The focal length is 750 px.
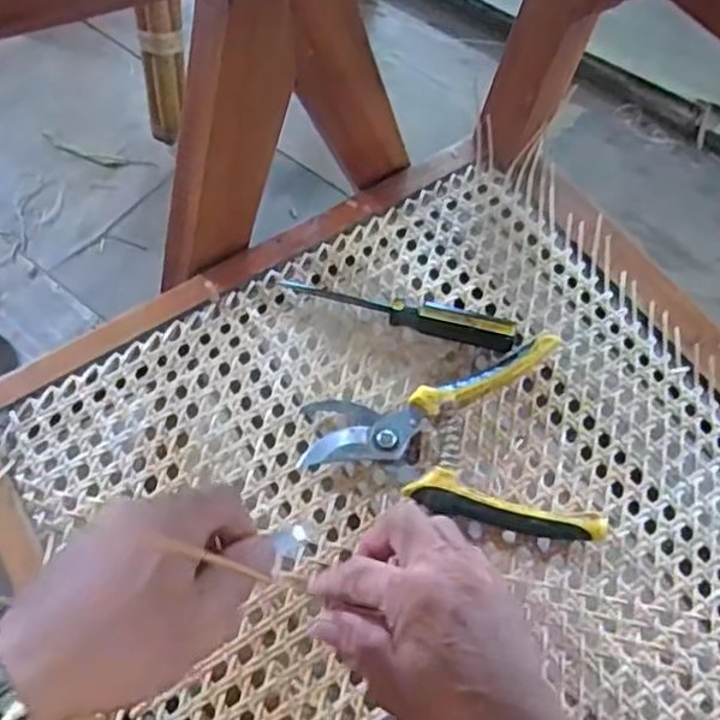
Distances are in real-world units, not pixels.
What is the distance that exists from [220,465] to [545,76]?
34.8 cm

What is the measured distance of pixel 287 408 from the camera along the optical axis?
49.7 centimetres

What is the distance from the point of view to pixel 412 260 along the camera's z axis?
1.807 feet

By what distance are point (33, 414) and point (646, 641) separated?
40.3 cm

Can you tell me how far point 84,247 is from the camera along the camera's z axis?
109.8 cm

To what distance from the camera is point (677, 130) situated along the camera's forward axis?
1234 millimetres

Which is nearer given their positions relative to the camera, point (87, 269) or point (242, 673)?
point (242, 673)

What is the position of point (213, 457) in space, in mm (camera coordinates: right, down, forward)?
(-94, 62, 481)

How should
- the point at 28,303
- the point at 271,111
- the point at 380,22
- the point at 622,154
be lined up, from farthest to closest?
the point at 380,22, the point at 622,154, the point at 28,303, the point at 271,111

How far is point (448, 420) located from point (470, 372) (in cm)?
4.1

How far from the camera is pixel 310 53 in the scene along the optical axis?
45.1 cm

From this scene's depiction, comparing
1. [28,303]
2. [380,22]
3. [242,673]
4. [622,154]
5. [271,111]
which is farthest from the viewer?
[380,22]

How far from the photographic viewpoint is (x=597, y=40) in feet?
4.055

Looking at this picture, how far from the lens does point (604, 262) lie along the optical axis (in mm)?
550

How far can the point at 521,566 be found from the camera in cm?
44.9

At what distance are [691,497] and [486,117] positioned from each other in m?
0.315

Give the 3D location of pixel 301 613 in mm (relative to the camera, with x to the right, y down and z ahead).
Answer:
(-34, 147, 436)

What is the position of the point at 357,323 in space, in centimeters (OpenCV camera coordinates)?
(-0.2, -2.5, 52.3)

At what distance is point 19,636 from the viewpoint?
0.272 meters

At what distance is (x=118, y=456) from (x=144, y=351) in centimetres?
7.5

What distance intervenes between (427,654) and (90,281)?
0.859 metres

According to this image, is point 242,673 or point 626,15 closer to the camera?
point 242,673
